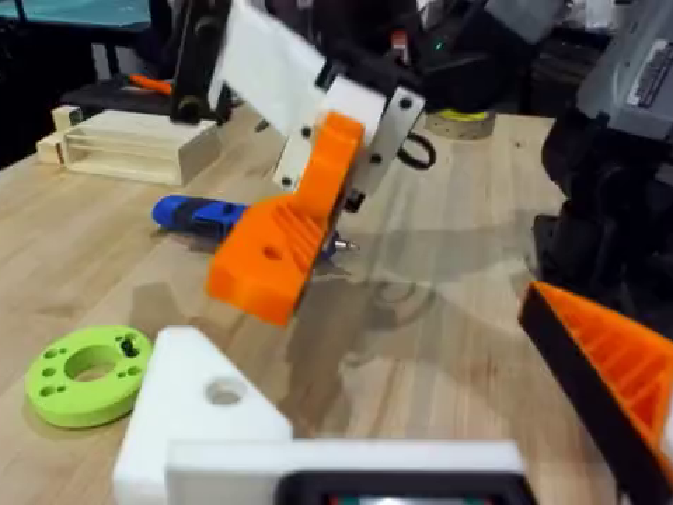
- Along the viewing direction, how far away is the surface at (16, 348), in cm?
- roughly 38.8 cm
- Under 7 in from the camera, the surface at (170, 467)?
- yes
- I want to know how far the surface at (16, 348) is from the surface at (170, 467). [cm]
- roughly 34.8 cm
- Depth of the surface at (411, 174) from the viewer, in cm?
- roughly 69.8 cm
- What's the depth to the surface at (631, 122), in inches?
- roughly 15.4 in
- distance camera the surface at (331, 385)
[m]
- roughly 0.376 m
